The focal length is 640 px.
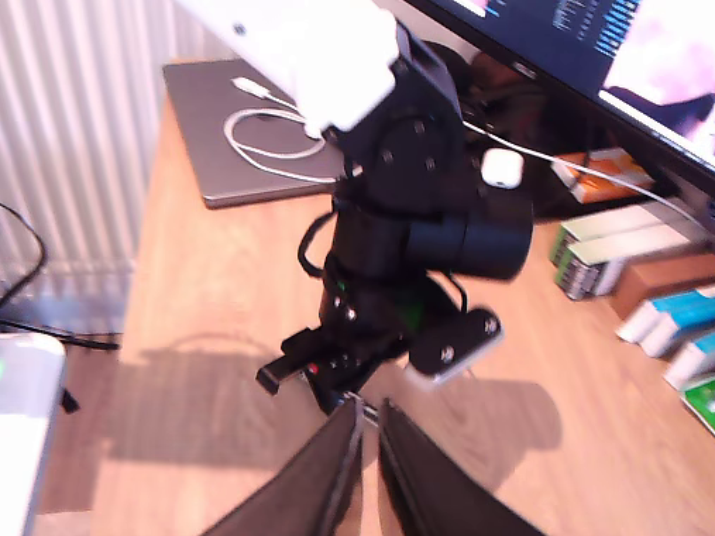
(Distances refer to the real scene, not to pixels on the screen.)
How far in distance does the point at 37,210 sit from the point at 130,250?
0.183m

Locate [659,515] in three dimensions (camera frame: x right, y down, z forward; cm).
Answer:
(23.0, 18.9, 48.9)

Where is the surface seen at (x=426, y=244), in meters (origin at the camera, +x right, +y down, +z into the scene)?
(0.041, -0.014, 0.376)

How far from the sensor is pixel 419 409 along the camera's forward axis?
1.764 ft

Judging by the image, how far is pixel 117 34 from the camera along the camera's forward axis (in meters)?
0.997

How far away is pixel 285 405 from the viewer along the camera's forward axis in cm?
52.8

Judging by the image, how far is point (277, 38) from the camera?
0.301 meters

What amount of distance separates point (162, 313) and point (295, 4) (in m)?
0.369

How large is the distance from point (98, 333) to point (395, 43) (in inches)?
53.23

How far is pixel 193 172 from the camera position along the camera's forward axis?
0.753m

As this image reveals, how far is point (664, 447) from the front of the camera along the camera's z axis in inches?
21.05

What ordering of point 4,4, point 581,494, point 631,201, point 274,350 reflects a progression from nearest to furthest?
point 581,494
point 274,350
point 631,201
point 4,4

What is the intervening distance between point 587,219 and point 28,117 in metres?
0.919

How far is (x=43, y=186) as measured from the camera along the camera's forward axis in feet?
3.909

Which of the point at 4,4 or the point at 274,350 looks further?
the point at 4,4

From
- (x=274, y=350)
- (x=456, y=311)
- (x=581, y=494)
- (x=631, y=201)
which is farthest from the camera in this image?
(x=631, y=201)

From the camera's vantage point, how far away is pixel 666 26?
588mm

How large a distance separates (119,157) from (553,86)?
0.785 metres

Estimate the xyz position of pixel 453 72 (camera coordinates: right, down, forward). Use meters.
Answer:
(0.135, -0.275, 0.908)

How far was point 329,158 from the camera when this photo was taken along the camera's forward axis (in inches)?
30.80

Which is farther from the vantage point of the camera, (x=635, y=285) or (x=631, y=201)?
(x=631, y=201)

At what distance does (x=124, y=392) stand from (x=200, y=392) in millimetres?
60

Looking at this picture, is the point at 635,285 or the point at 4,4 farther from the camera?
the point at 4,4
